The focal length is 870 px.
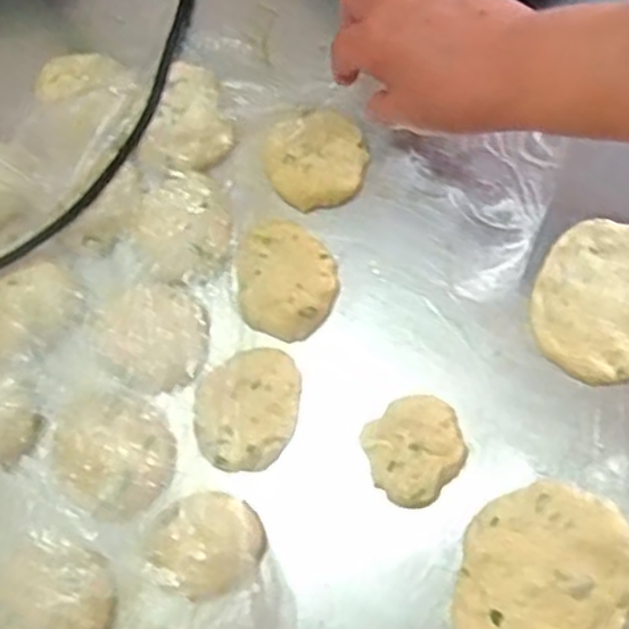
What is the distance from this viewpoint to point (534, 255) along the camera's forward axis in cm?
54.6

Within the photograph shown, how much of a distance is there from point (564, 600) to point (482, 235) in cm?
22.2

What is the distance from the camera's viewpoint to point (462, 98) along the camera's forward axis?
42.8 centimetres

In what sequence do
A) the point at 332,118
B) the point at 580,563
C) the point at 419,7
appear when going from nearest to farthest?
the point at 419,7, the point at 580,563, the point at 332,118

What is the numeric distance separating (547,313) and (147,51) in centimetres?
31.8

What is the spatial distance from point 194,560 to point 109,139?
0.867ft

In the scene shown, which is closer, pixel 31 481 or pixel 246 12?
pixel 31 481

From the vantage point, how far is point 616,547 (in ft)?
1.622

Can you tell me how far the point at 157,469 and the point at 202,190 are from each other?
0.174 m

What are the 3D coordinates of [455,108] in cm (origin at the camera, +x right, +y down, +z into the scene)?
(7.2, -10.5, 43.3)

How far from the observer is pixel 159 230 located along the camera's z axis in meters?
0.553

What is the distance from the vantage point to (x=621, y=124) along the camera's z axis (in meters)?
0.385

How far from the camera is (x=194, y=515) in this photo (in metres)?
0.515

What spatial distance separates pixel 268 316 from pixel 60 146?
0.158 m

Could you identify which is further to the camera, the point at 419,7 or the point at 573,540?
the point at 573,540

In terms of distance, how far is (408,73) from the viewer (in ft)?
1.459

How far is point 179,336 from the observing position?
20.92 inches

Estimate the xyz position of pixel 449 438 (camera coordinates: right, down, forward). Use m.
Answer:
(0.080, 0.073, 0.513)

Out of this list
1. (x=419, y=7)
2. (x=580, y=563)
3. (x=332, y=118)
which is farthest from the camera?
(x=332, y=118)

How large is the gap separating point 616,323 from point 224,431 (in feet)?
0.804

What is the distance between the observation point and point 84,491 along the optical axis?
50.8cm

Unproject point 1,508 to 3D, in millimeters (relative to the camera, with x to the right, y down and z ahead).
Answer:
(-182, 113, 523)

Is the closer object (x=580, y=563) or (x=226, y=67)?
(x=580, y=563)
